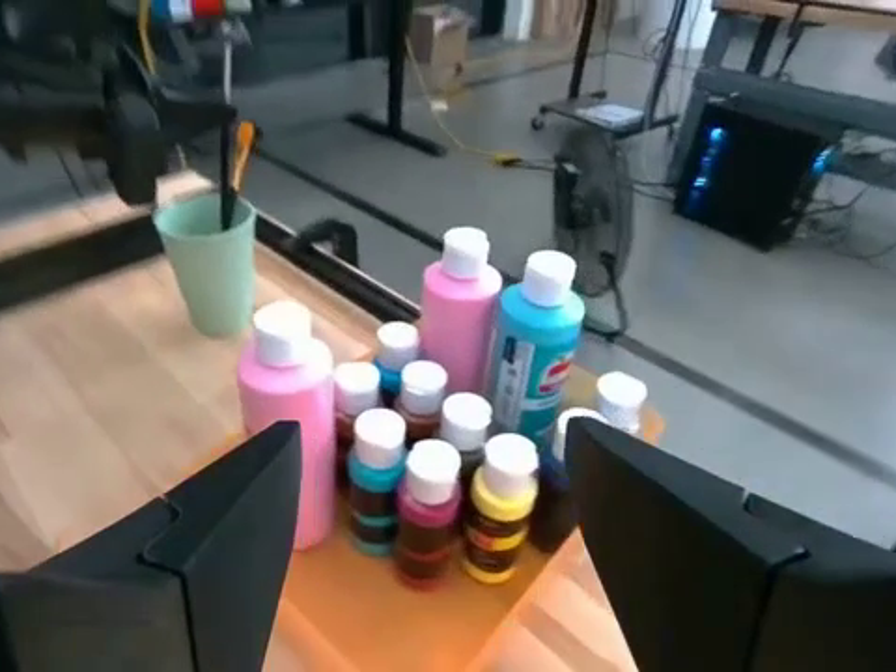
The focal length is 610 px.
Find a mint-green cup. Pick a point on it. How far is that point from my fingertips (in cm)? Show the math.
Where the fingertips would meet: pixel (446, 439), depth ≈ 10.9 cm
Mint-green cup: pixel (208, 262), depth ≈ 49.3 cm
Ahead = object depth - fingertip depth = 49.3 - 10.9 = 38.4 cm
Right of the fingertips ≈ -15.7 cm
Down from the fingertips ≈ -7.9 cm
Straight-line distance = √(ahead² + right² + down²) = √(38.4² + (-15.7)² + (-7.9)²) = 42.2 cm
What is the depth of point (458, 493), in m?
0.32
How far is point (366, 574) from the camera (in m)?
0.37
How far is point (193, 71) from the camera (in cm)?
298.1
